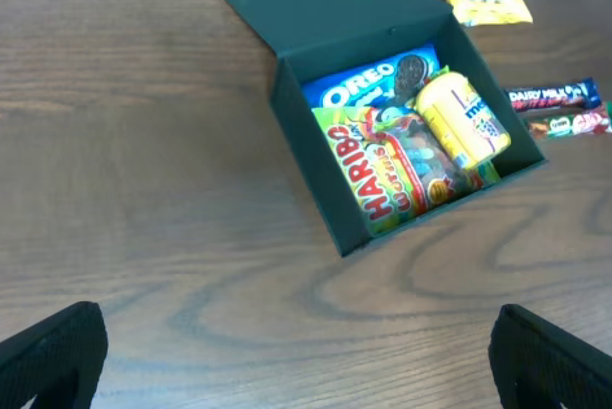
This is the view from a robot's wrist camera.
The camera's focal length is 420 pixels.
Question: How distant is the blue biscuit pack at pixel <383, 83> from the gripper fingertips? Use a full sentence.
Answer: The distance separating the blue biscuit pack at pixel <383, 83> from the fingertips is 38.5 centimeters.

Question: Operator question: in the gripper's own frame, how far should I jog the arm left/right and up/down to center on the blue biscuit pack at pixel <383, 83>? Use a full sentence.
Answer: To line the gripper up with the blue biscuit pack at pixel <383, 83> in its own frame, it should move 9.3 centimeters right and 3.6 centimeters down.

